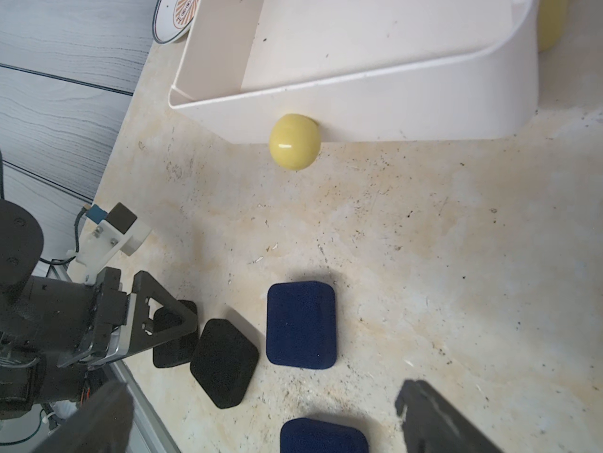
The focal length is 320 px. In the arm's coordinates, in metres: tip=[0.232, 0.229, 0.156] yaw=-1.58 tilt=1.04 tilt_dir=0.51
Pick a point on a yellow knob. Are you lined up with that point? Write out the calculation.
Yellow knob: at (294, 143)
Where the gripper would land if it went straight down: (418, 364)
Offset right in the image ≈ -0.012 m
Offset up in the image ≈ 0.100 m
Image right, in the arm's axes = (cos(yaw), sin(yaw)) = (cos(-1.58), sin(-1.58)) = (-0.009, -1.000)
Image up, in the arm's axes = (-sin(yaw), cos(yaw)) = (1.000, -0.009)
Move = offset right · image right + offset up · image up = -0.012 · (-0.009, -1.000) + 0.100 · (1.000, -0.009) = (0.100, 0.011) m
Goal = tip + move = (0.232, 0.229) + (0.100, 0.011) = (0.332, 0.240) m
Length of the move = √(0.100² + 0.011²) = 0.101 m
Lined up (within 0.02 m)? 0.101 ≥ 0.02, so no
